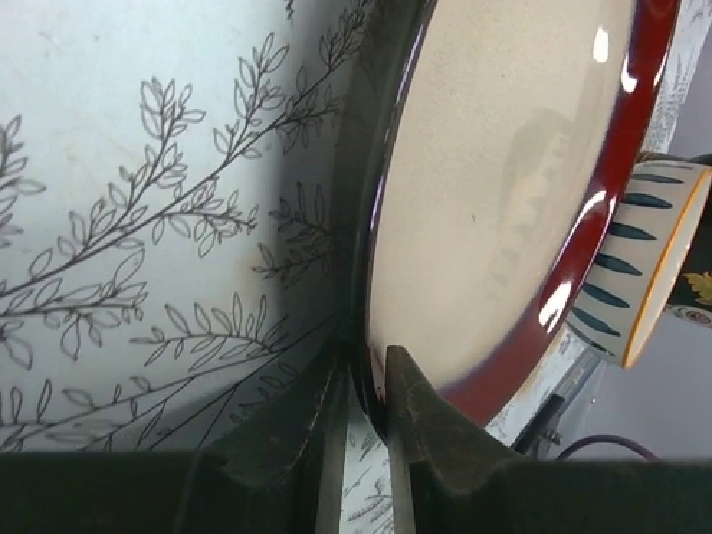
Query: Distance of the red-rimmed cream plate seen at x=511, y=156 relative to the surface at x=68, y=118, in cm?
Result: roughly 13.1 cm
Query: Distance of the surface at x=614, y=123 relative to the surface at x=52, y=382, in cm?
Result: roughly 21.4 cm
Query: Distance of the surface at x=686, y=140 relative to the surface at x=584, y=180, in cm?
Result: roughly 34.0 cm
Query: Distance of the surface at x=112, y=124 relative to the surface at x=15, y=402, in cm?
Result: roughly 4.4 cm
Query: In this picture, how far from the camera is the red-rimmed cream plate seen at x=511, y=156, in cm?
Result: roughly 17.4 cm
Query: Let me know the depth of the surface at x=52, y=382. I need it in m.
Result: roughly 0.088 m
